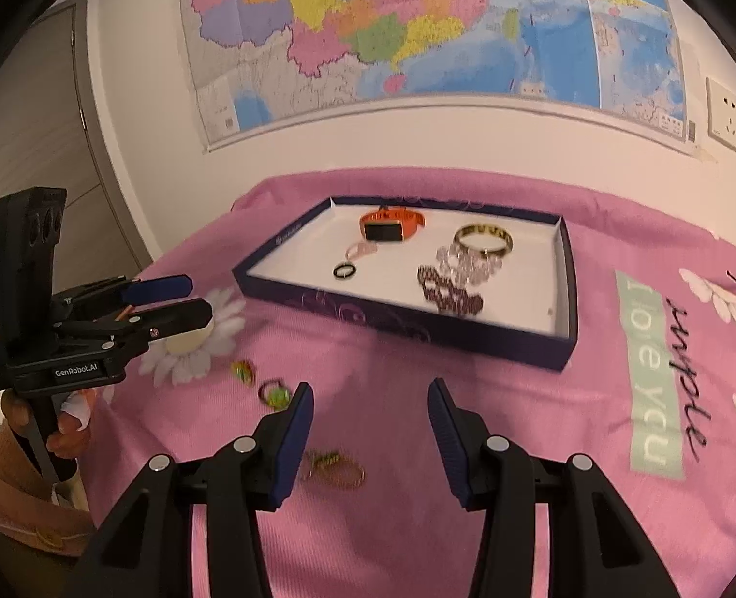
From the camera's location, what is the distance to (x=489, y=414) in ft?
0.50

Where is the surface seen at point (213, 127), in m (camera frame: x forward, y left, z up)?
(0.540, 0.358, 0.407)

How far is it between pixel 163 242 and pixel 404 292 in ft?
4.20

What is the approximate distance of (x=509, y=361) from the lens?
175mm

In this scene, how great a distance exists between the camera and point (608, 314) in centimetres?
18.4

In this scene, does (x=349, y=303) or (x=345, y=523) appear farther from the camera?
(x=349, y=303)

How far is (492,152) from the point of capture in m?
0.34

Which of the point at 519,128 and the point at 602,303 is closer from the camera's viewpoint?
the point at 602,303

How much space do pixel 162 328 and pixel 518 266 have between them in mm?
283

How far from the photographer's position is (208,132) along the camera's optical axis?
1.833 feet

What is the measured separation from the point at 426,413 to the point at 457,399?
0.067ft

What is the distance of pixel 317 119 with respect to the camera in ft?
1.41

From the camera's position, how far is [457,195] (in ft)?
1.25

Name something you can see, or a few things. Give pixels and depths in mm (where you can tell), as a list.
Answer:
- dark blue tray (415,326): 197 mm
- dark bead bracelet (449,295)
- orange watch (389,225): 306 mm
- gold bangle (484,239)
- black ring (344,271)
- door (34,126)

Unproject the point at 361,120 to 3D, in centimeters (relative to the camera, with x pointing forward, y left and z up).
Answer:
(40.1, 1.0, 27.8)

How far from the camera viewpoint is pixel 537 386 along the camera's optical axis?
15.6 centimetres

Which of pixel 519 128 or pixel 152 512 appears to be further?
pixel 519 128

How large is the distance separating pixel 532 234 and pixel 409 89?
25.8 centimetres
